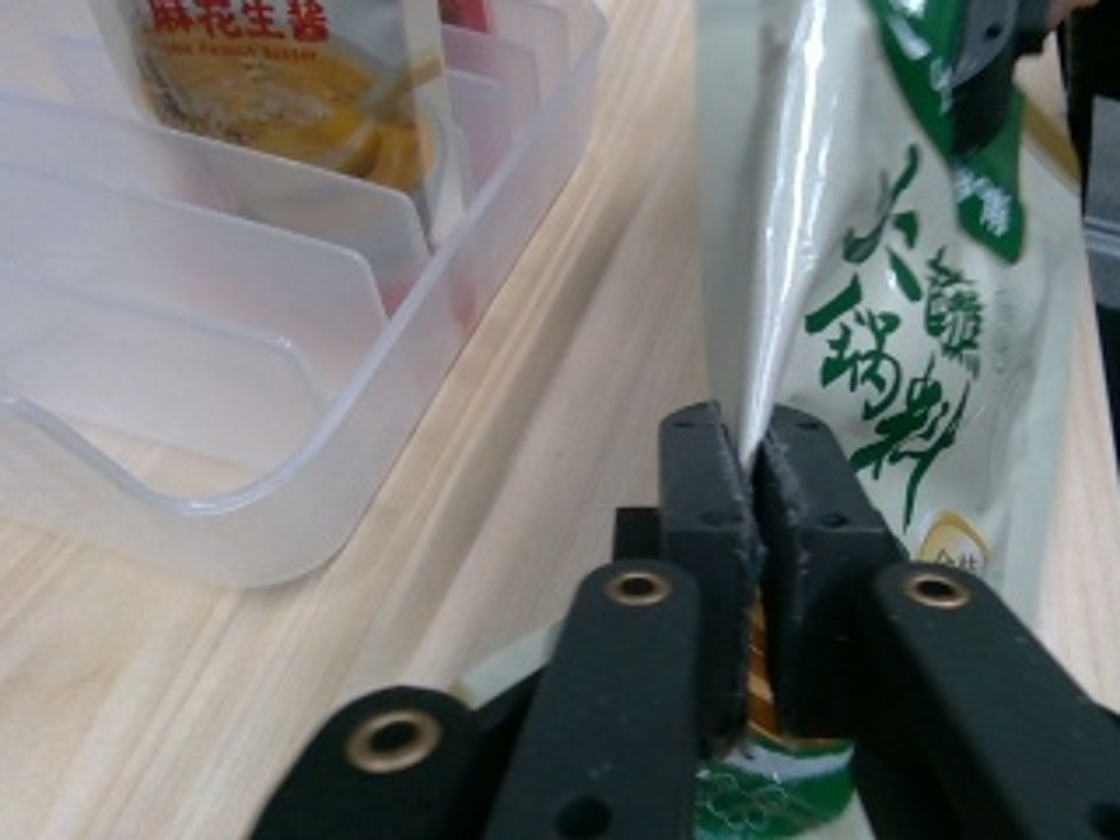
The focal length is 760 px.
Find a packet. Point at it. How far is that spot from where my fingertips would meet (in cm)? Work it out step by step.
Where the fingertips would meet: pixel (736, 471), depth ≈ 11.4 cm
Packet: pixel (302, 78), depth ≈ 17.6 cm
Ahead = object depth - fingertip depth = 17.6 - 11.4 = 6.2 cm
Right of the fingertips ≈ -9.6 cm
Down from the fingertips ≈ -8.7 cm
Distance = √(ahead² + right² + down²) = √(6.2² + (-9.6)² + (-8.7)²) = 14.4 cm
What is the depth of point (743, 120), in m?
0.10
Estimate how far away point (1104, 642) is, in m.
0.19
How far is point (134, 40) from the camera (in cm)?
17.4
